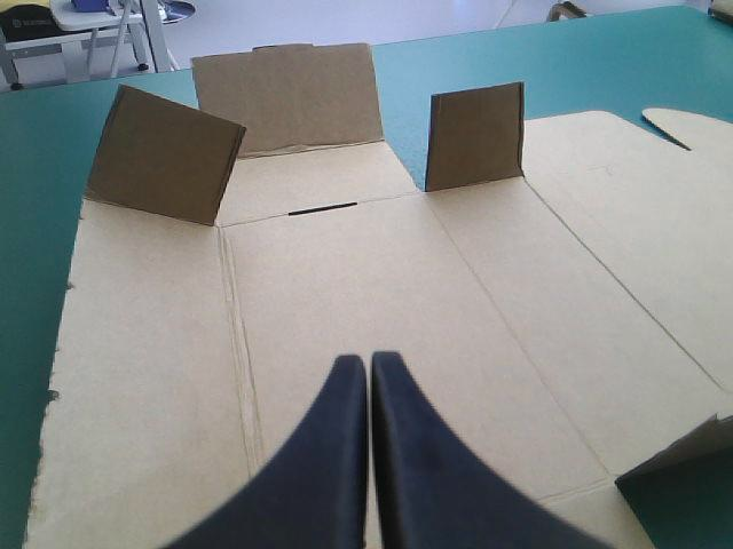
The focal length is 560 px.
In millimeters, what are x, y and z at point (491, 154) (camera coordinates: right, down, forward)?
(116, -82, 507)

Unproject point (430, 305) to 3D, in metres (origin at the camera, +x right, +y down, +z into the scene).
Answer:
(0.047, 0.042, 0.394)

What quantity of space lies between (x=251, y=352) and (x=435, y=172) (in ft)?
0.773

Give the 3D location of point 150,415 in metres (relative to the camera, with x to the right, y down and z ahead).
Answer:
(-0.120, 0.096, 0.324)

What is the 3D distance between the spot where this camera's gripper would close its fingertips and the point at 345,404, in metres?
0.027

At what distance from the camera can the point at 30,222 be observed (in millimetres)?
468

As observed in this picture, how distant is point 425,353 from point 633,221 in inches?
9.23

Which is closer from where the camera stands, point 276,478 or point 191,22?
point 276,478

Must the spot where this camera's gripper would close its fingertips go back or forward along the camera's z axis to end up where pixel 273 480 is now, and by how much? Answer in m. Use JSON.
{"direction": "back", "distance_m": 0.047}

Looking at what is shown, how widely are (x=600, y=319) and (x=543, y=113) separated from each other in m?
0.316

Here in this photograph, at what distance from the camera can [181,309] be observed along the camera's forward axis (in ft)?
1.280

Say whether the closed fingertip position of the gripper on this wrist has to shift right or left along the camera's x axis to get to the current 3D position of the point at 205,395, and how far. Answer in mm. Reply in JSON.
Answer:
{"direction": "left", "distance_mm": 94}

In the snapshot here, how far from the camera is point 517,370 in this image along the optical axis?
351 mm

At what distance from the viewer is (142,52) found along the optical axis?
264.7 cm

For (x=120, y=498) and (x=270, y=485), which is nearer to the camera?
(x=270, y=485)

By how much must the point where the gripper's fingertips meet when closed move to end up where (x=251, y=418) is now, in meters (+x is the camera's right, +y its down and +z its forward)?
(-0.065, 0.067, 0.204)

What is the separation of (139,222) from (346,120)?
0.221 m

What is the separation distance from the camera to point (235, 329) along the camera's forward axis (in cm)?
37.6

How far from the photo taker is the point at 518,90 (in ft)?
1.580

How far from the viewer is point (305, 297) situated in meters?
0.400

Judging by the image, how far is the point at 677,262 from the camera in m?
0.432

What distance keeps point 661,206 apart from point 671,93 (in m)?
0.258

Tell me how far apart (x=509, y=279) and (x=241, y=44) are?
9.238 feet

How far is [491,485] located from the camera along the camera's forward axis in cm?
7.0

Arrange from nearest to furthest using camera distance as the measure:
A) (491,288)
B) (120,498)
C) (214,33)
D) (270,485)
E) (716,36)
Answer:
(270,485)
(120,498)
(491,288)
(716,36)
(214,33)

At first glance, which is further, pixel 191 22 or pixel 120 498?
pixel 191 22

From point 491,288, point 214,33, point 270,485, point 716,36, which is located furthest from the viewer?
point 214,33
